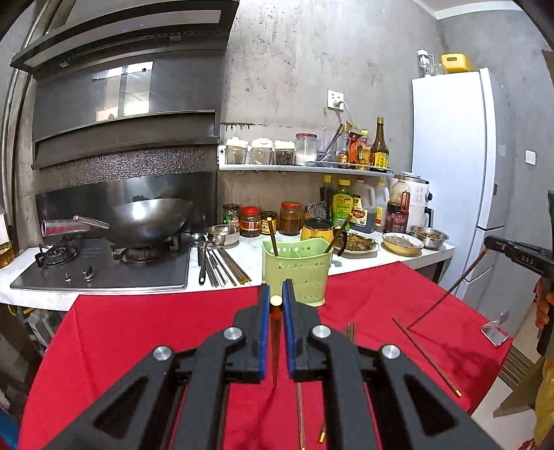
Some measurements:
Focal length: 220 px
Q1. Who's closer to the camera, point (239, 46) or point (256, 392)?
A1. point (256, 392)

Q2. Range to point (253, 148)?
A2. 77.8 cm

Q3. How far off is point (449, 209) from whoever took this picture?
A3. 89.5 cm

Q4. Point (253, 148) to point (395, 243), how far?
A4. 63.5 cm

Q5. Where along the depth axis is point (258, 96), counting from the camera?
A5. 80.3 cm

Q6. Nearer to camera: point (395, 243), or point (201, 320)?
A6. point (201, 320)

